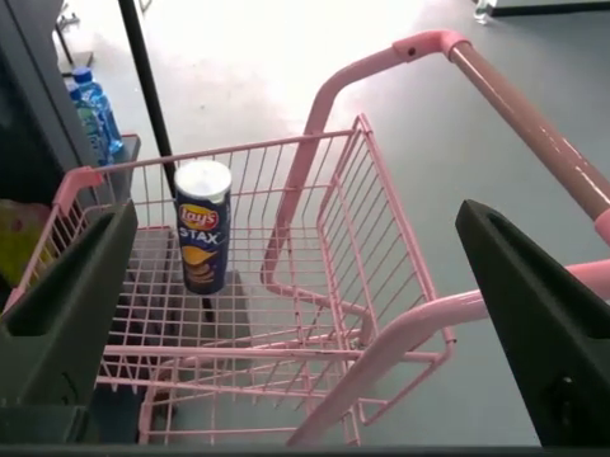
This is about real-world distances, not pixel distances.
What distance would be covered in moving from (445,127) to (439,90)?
311mm

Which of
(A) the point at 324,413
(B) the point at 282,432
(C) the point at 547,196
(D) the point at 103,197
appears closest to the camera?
(A) the point at 324,413

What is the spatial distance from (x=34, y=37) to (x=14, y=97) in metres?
0.10

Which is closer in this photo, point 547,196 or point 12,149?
point 12,149

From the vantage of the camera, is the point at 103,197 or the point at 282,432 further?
the point at 282,432

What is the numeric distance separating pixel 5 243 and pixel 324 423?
532mm

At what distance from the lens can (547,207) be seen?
5.439ft

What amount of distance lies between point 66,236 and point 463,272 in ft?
4.08

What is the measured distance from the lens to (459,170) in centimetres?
178.6

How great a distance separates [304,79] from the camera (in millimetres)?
2330

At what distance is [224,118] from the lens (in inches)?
81.77

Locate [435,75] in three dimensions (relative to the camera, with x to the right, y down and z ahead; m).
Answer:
(0.688, -0.816, 2.282)

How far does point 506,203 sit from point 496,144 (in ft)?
1.23

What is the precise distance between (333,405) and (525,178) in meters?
1.64

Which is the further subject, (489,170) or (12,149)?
(489,170)

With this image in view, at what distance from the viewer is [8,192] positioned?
599 mm

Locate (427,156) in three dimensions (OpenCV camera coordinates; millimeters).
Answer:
(523, -309, 1846)

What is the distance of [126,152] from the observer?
979 millimetres

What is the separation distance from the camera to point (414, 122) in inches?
79.00

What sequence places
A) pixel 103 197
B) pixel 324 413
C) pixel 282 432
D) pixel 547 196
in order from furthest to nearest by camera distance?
1. pixel 547 196
2. pixel 282 432
3. pixel 103 197
4. pixel 324 413

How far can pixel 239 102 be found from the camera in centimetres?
217.4

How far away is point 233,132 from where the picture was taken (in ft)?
6.55

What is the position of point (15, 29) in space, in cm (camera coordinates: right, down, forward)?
(-36.3, -25.1, 48.5)
